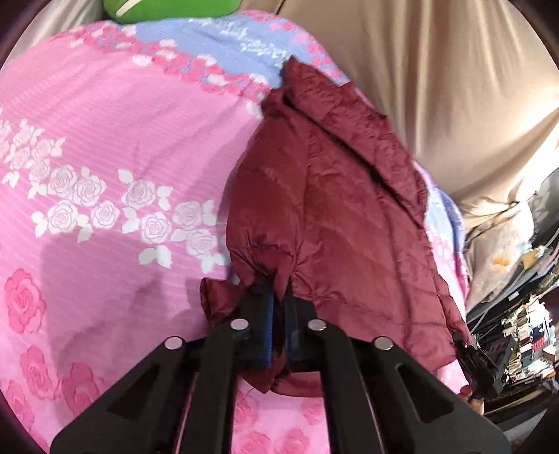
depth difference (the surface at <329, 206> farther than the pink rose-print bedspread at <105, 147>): 92 millimetres
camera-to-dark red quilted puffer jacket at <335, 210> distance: 210 millimetres
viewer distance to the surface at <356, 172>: 303 millimetres
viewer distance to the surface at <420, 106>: 455 millimetres
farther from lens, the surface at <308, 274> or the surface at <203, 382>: the surface at <308, 274>
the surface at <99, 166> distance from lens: 107 millimetres
